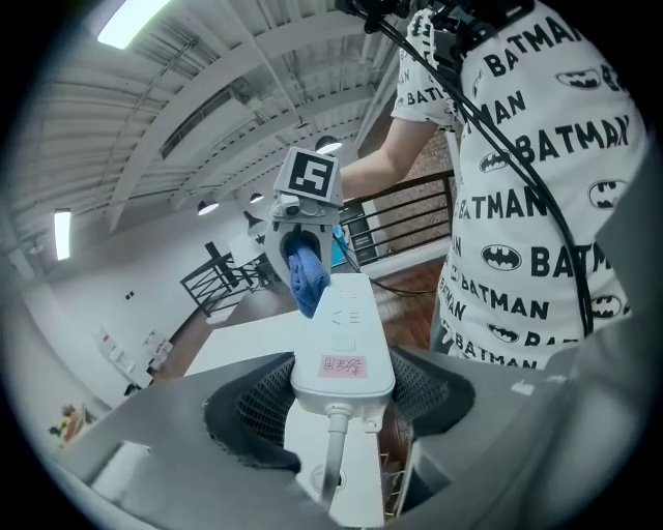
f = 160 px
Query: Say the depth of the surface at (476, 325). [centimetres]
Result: 15.6
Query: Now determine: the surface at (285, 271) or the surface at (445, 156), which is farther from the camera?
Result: surface at (445, 156)
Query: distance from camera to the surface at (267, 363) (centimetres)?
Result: 8.1
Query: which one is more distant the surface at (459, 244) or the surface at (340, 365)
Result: surface at (459, 244)
